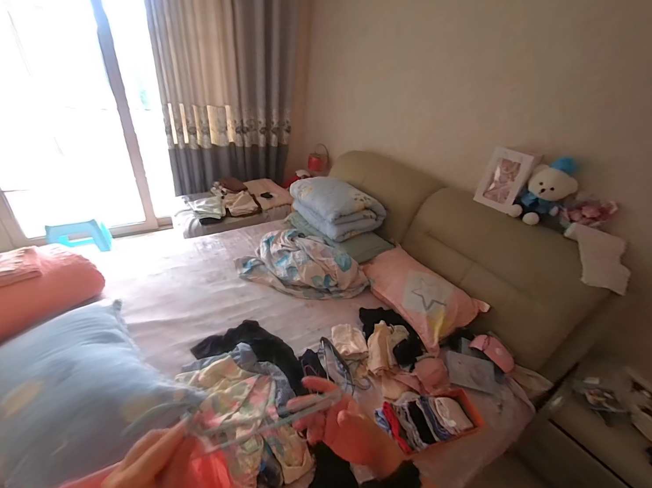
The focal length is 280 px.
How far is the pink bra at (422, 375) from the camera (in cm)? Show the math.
Opposite edges: (394, 376), (449, 377)
Real size ≈ 23.6 cm
Size in the image = √((449 − 394)² + (377 − 376)²) = 55 px
Depth = focal length × real size / size in the image = 280 × 23.6 / 55 = 120.1 cm
